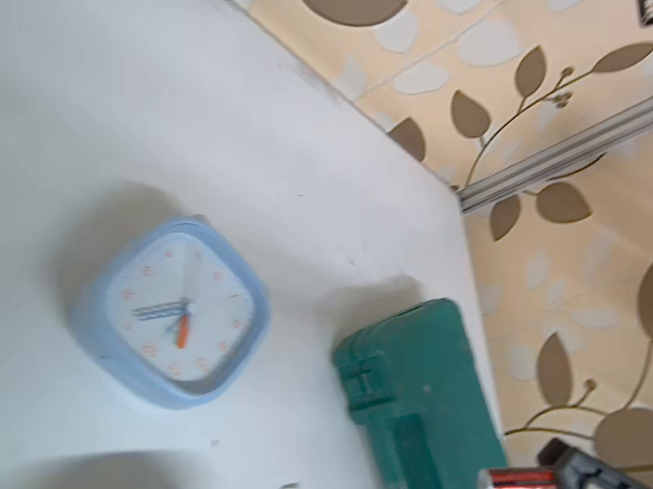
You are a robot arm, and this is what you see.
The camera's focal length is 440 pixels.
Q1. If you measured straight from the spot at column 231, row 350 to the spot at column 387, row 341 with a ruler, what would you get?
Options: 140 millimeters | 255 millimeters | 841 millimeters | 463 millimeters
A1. 140 millimeters

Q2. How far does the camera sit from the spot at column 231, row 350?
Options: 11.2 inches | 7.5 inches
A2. 11.2 inches

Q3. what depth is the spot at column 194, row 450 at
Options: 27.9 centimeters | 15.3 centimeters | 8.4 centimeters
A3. 27.9 centimeters

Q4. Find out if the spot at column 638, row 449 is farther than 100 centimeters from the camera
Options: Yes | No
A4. No

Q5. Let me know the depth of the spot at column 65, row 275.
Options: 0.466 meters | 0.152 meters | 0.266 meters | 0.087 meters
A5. 0.266 meters

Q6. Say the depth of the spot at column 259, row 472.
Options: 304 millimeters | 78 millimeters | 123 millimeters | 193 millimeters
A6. 304 millimeters

